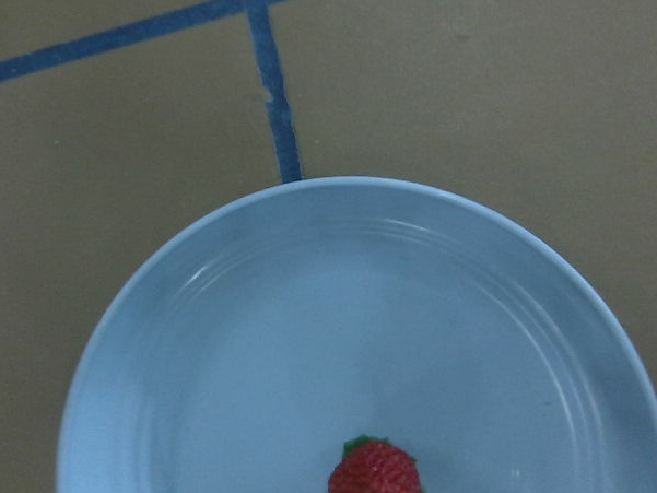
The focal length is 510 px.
**Question:** Are the camera and the plate at column 248, row 351 separated by more than 10 centimetres? Yes or no?
**Answer:** yes

**Question:** How far is the surface at column 589, row 171 from me, looking through this camera, in cm? Just the number.
**Answer:** 19.2

**Question:** How far away does the surface at column 273, row 427 sit from the point where this was shot, in cm? Just the number.
**Answer:** 18.8

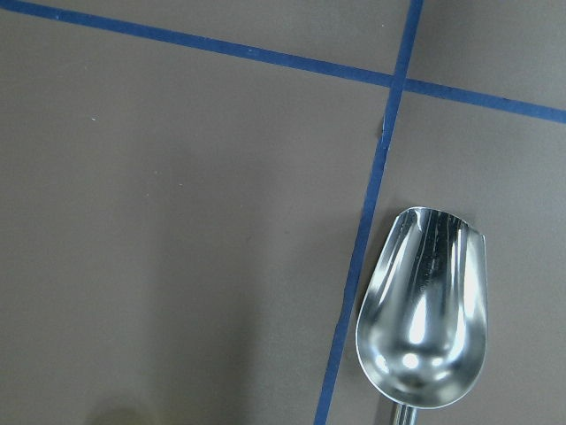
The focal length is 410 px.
**Question:** Are the camera and the steel scoop at column 425, row 310 separated by more than 80 centimetres? Yes or no?
**Answer:** no

**Question:** How far is the surface at column 310, row 233 from me, looking through this camera, in cm? Just the number.
**Answer:** 34.2

**Question:** How far away does the surface at column 56, row 143 sit from the point where this was shot, in cm? Just the number.
**Answer:** 34.6

